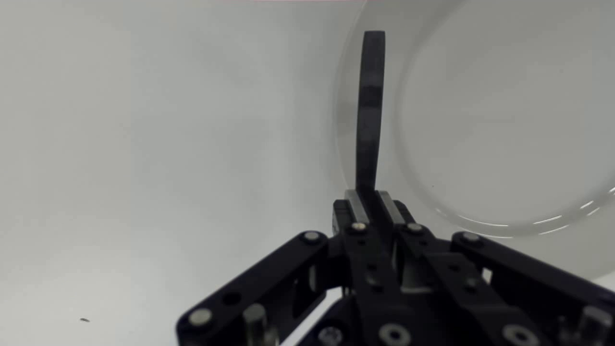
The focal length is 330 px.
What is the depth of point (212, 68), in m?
0.22
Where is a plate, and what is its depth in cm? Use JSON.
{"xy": [504, 110], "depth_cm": 21.3}
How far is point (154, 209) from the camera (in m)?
0.25
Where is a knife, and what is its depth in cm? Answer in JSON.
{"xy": [370, 110], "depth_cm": 15.9}
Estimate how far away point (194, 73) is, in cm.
22.3
